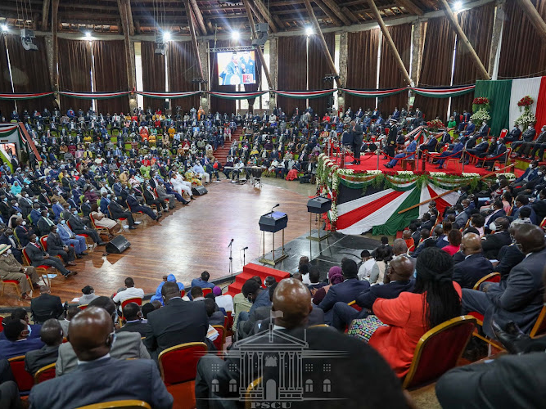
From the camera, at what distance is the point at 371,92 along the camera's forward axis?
18.9m

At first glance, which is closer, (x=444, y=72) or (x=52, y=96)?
(x=444, y=72)

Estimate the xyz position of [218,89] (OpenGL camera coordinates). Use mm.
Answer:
(-3193, 6698, -23078)

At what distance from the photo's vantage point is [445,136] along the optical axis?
11479mm

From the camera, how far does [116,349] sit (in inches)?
91.3

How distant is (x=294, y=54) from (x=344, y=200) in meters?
14.4

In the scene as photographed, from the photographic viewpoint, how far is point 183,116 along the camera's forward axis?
22.2m

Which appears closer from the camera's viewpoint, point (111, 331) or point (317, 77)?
point (111, 331)

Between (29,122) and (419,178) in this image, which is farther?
(29,122)

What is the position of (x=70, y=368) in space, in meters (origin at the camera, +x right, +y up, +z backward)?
(-1.15, -0.93, -2.25)

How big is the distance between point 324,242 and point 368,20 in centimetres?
1423

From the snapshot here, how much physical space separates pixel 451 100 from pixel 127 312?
15.8 meters

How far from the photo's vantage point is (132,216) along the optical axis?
33.2 ft

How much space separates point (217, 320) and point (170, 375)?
42.9 inches

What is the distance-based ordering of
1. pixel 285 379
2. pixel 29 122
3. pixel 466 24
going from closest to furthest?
1. pixel 285 379
2. pixel 466 24
3. pixel 29 122

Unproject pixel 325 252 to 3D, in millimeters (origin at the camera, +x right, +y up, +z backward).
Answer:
(1093, -999, -8279)

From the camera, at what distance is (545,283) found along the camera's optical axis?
44.2 inches

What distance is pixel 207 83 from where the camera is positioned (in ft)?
73.7

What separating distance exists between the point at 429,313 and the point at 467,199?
582cm

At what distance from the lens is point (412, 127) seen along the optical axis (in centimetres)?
1489

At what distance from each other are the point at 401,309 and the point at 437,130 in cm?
1353

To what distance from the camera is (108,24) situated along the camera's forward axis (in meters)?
21.1

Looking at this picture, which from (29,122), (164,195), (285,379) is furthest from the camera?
(29,122)
